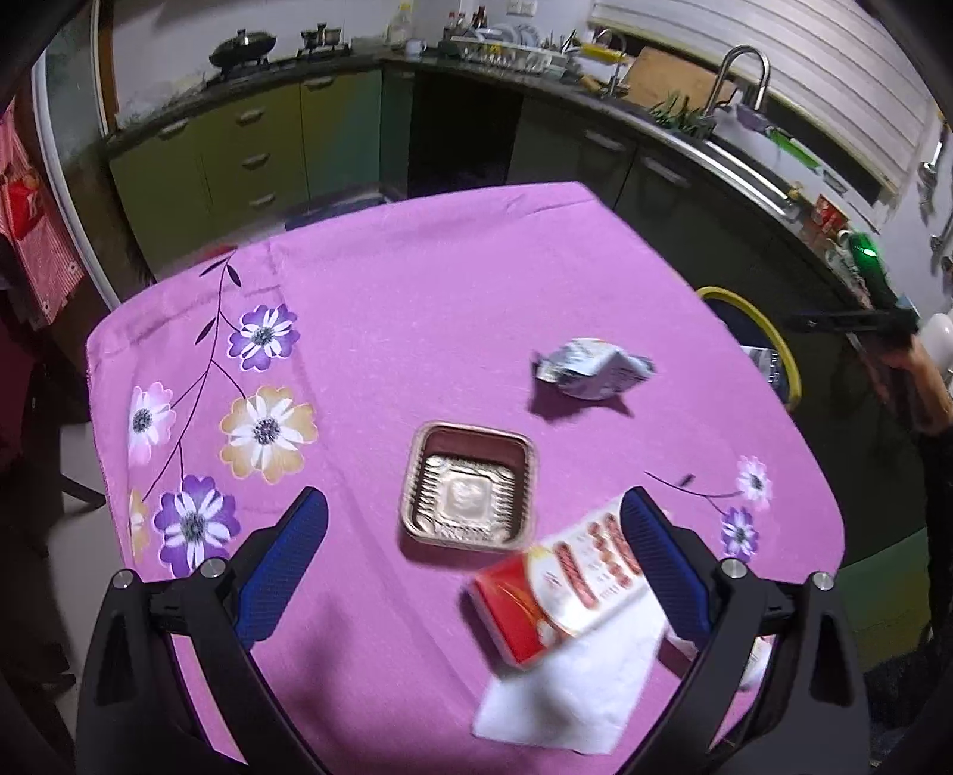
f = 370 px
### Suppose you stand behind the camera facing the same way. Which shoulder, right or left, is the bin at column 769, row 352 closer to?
right

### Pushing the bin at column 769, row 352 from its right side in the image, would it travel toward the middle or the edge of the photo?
the middle

